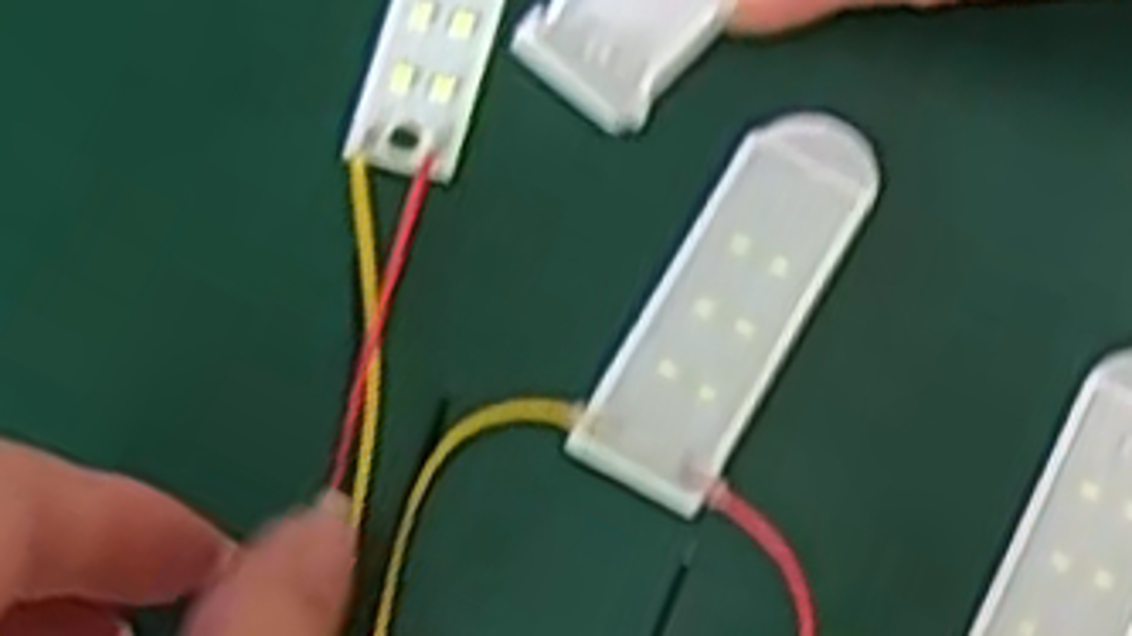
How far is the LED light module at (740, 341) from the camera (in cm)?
27.8
